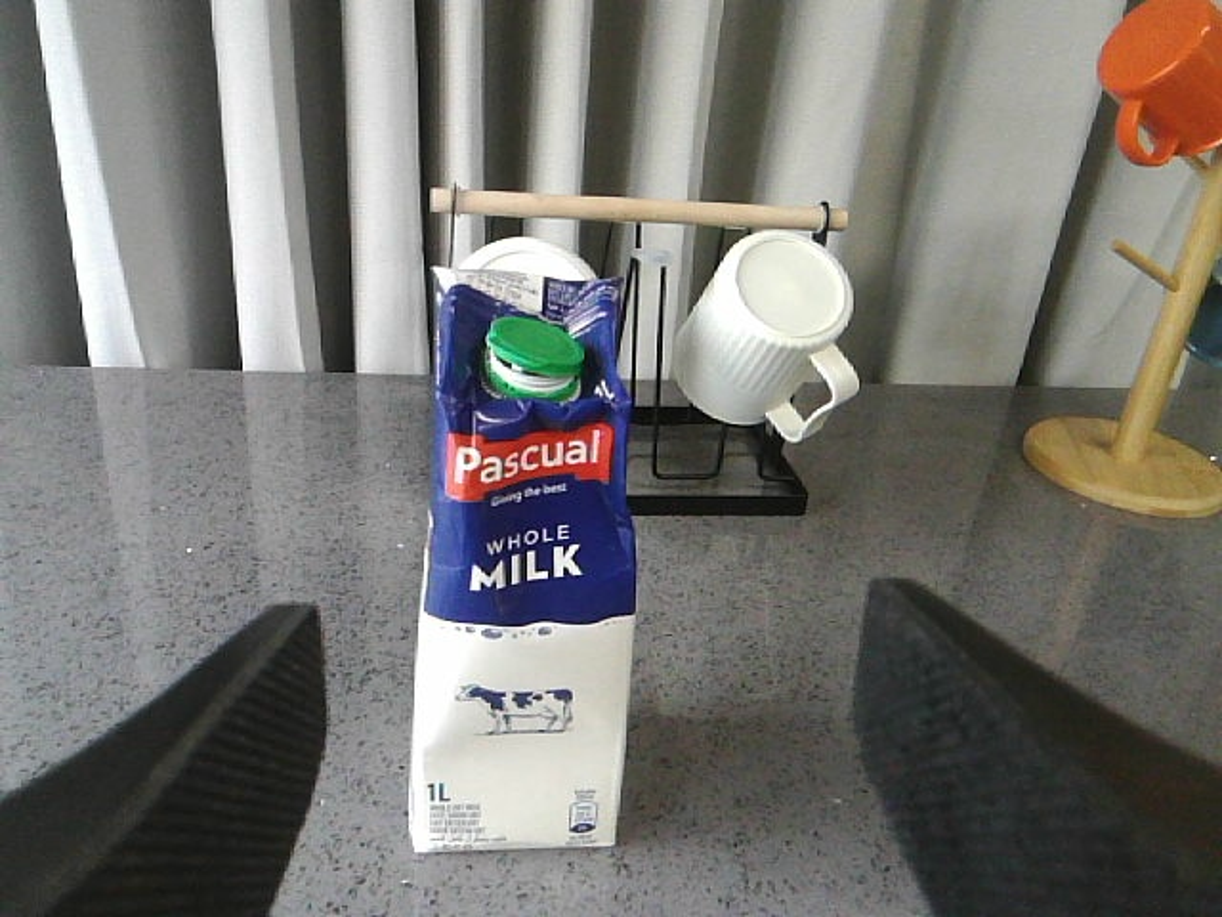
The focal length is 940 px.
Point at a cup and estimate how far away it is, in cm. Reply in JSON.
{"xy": [766, 323], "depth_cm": 49.7}
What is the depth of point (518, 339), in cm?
28.3
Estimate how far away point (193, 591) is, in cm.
46.9
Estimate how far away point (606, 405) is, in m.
0.281
